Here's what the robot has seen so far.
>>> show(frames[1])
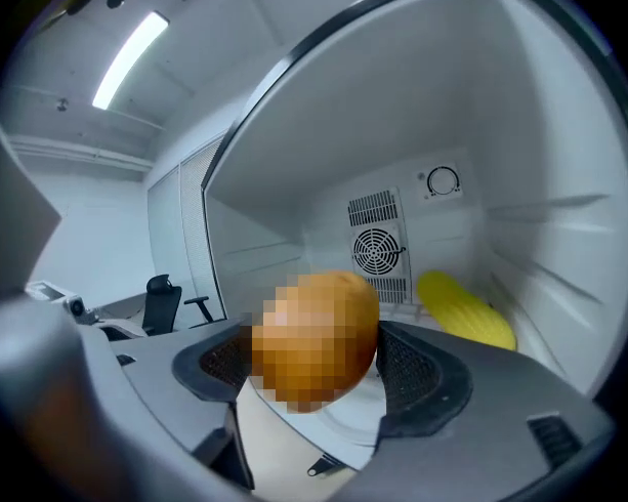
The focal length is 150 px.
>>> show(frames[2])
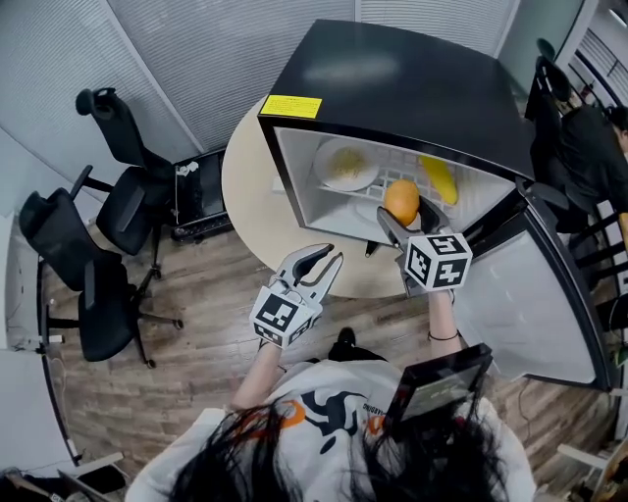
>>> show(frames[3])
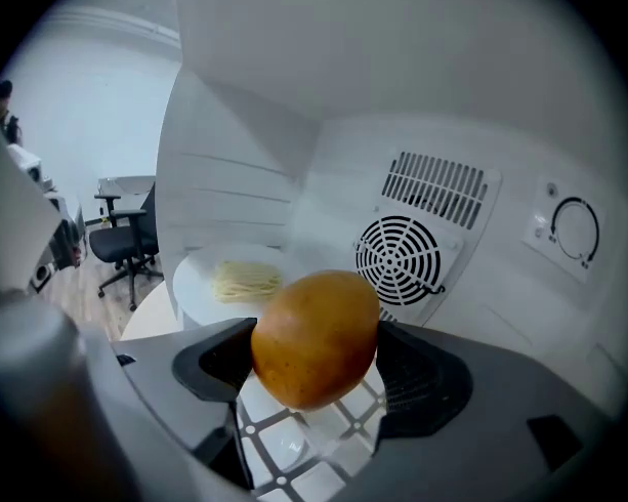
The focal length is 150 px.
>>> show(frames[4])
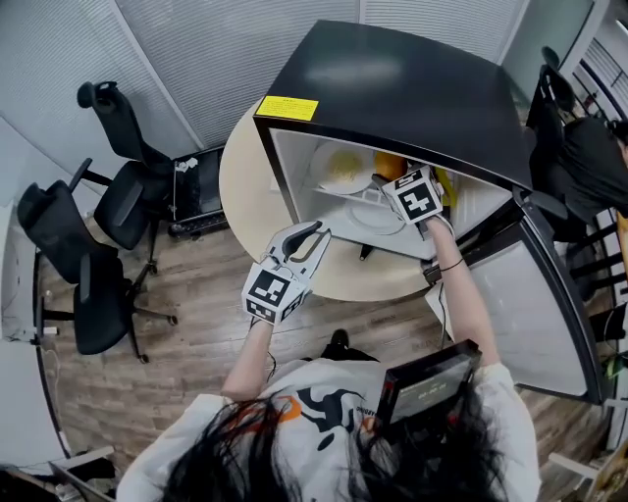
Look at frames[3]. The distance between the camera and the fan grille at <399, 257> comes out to 12 centimetres.
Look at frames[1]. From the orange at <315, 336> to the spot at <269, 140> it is 16 centimetres.
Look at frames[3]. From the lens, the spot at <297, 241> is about 25 centimetres away.
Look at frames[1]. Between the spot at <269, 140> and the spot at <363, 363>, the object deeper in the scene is the spot at <269, 140>.
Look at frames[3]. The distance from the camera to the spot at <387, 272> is 13 centimetres.
